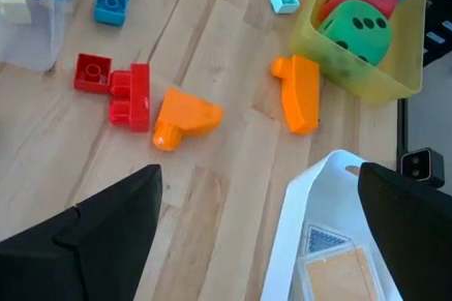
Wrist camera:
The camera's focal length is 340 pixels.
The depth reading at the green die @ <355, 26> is 17 inches.
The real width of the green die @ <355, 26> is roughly 3 inches.
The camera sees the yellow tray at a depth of 17 inches.
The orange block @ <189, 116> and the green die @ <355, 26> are 10 inches apart.
